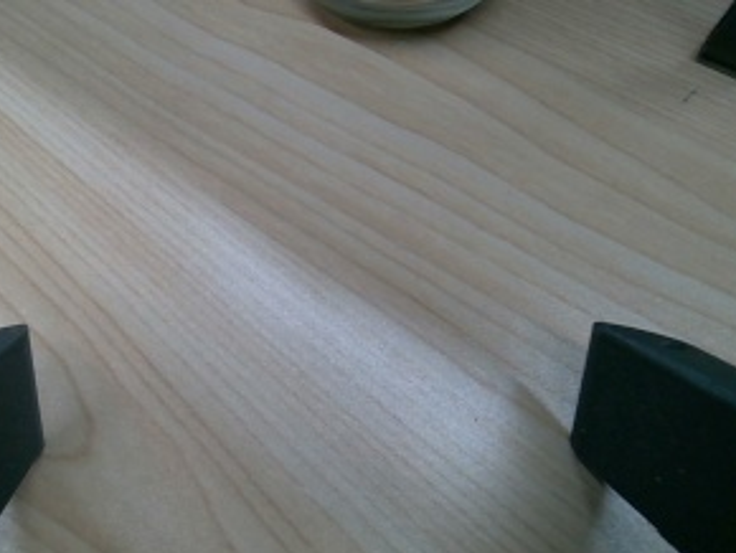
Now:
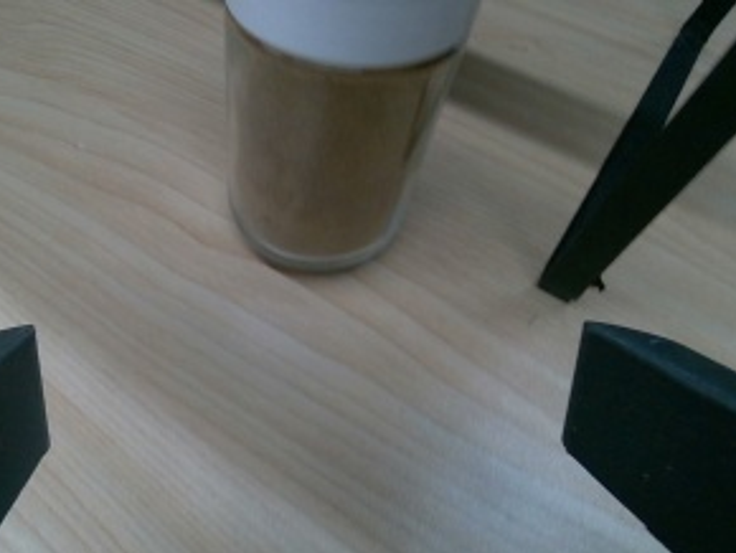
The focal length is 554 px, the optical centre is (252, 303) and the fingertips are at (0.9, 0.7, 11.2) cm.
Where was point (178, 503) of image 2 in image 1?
[202, 285]
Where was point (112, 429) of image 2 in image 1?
[117, 201]
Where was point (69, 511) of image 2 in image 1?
[59, 288]
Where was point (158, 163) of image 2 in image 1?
out of view
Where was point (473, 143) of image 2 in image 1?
out of view
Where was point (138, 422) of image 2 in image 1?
[149, 195]
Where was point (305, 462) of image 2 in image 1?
[374, 246]
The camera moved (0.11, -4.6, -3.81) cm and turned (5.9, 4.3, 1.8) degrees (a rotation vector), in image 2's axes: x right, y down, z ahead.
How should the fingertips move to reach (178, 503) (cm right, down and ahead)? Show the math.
Match in image 1: (202, 285)
Lens distortion: small
With the camera's turn undone = (202, 285) rotated by (-5.9, -4.3, -1.8) degrees = (160, 344)
Parallax in y = 344 - 503 = -159 px
Pixels from centre = 344 - 303 = 41 px
Depth = (focal length * move down - pixels from centre * move ahead) / parallax = (554 * (-4.6) - 41 * (-3.81)) / (-159) = (-2548.4 - (-156.21)) / (-159) = -2392.19 / (-159) = 15.0 cm
Right of the camera = (x - centre x) * depth / focal length = (178 - 252) * 15.0 / 554 = -2.0 cm
Down from the camera = (y - centre y) * depth / focal length = (503 - 303) * 15.0 / 554 = 5.4 cm
Offset = (right, down, depth) - fingertips = (-2.0, 5.4, 15.0) - (0.9, 0.7, 11.2) = (-2.9, 4.7, 3.8) cm
Between the fingers? no
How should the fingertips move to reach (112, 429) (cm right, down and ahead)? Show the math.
Match in image 1: (117, 201)
Lens distortion: small
With the camera's turn undone = (117, 201) rotated by (-5.9, -4.3, -1.8) degrees = (72, 263)
Parallax in y = 263 - 429 = -166 px
Pixels from centre = 263 - 303 = -40 px
Depth = (focal length * move down - pixels from centre * move ahead) / parallax = (554 * (-4.6) - (-40) * (-3.81)) / (-166) = (-2548.4 - 152.4) / (-166) = -2700.8 / (-166) = 16.3 cm
Right of the camera = (x - centre x) * depth / focal length = (112 - 252) * 16.3 / 554 = -4.1 cm
Down from the camera = (y - centre y) * depth / focal length = (429 - 303) * 16.3 / 554 = 3.7 cm
Offset = (right, down, depth) - fingertips = (-4.1, 3.7, 16.3) - (0.9, 0.7, 11.2) = (-5.0, 3.0, 5.1) cm
Between the fingers? no
